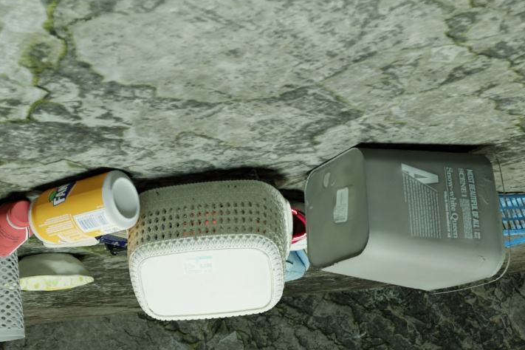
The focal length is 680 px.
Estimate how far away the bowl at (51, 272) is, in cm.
146.0
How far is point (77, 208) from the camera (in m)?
0.880
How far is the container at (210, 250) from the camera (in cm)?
96.6
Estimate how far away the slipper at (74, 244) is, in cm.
111.7
